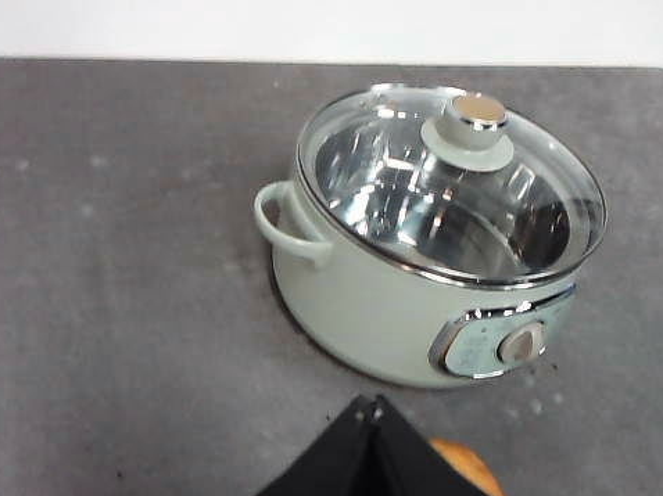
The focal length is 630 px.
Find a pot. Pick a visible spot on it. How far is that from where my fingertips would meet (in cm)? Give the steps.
Where the fingertips would meet: pixel (369, 415), depth ≈ 13.3 cm
Pot: pixel (387, 309), depth ≈ 42.5 cm
Forward = object depth - fingertip depth = 42.5 - 13.3 = 29.2 cm
Right of the fingertips ≈ 1.2 cm
Down from the fingertips ≈ -1.3 cm
Total distance = √(forward² + right² + down²) = √(29.2² + 1.2² + (-1.3)²) = 29.3 cm
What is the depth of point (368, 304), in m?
0.429
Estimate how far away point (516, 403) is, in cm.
52.0
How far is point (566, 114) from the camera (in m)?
0.916
